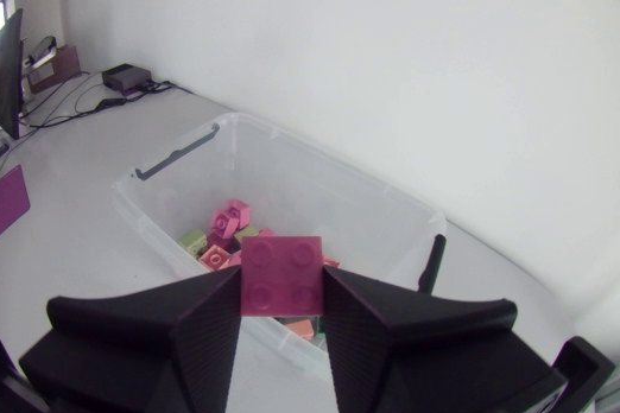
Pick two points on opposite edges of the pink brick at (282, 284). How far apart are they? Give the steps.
Real size ≈ 3.0 cm
Opposite edges: (282, 236), (282, 316)
Size in pixels = 316 - 236 = 80 px
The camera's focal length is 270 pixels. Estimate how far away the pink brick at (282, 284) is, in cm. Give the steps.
Distance = focal length * real size / size in pixels = 270 * 3.0 / 80 = 10.1 cm
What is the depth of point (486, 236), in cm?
44.9
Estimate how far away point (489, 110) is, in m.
0.334
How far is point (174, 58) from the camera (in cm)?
73.3
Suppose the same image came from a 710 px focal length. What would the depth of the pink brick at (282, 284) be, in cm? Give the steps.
Distance = focal length * real size / size in pixels = 710 * 3.0 / 80 = 26.6 cm
